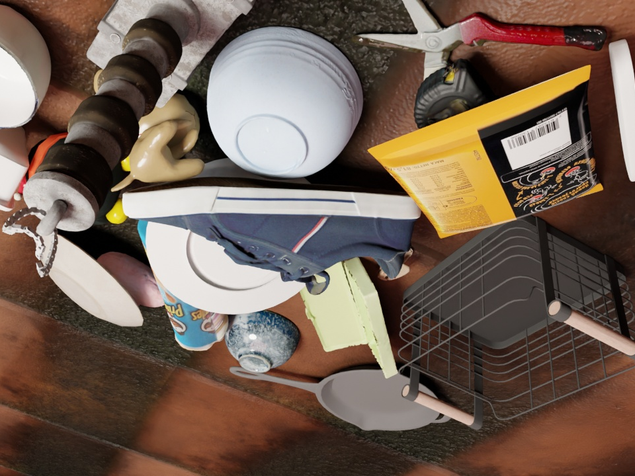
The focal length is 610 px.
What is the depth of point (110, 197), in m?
0.615
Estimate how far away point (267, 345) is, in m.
0.860
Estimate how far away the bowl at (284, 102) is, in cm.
55.9
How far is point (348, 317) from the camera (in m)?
0.759
